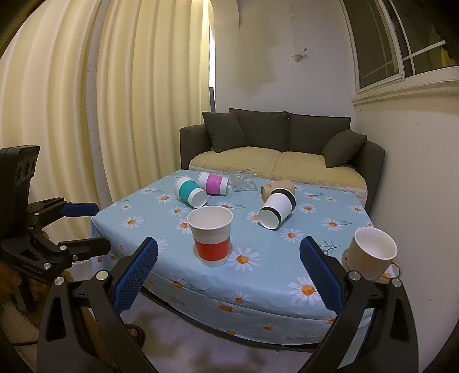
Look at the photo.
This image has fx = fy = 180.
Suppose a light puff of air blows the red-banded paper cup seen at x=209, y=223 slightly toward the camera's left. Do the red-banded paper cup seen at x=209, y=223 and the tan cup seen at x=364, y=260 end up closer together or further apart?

further apart

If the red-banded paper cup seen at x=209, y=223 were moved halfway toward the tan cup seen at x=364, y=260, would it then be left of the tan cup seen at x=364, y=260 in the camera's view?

yes

